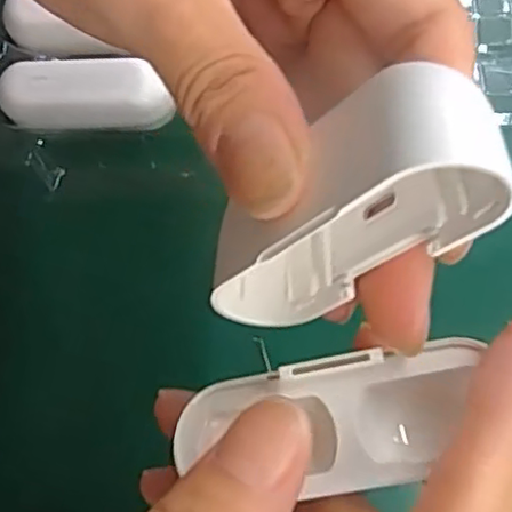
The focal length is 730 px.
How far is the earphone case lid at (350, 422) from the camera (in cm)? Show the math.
Endpoints: (171, 452), (464, 404)
Actual span ~ 5.8 cm
Span in pixels = sqrt((464 - 171)**2 + (452 - 404)**2) = 297 px
Depth = focal length * actual span / span in pixels = 730 * 5.8 / 297 = 14.3 cm
